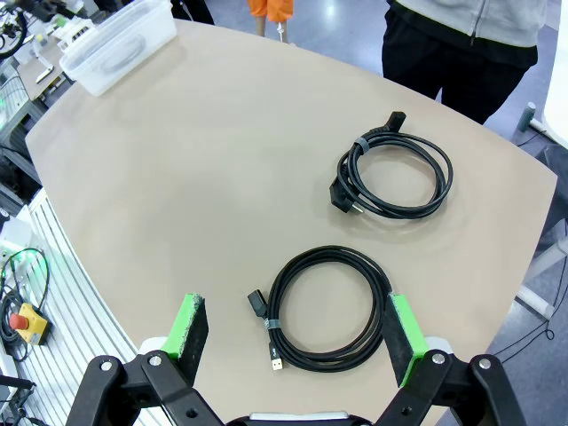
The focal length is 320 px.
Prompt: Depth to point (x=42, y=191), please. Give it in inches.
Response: 33.3

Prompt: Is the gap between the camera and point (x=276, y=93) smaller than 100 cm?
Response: yes

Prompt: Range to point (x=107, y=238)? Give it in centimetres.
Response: 49.5

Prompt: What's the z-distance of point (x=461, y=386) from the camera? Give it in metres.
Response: 0.091

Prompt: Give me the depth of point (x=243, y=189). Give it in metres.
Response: 0.477

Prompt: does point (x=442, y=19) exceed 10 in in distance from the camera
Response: yes

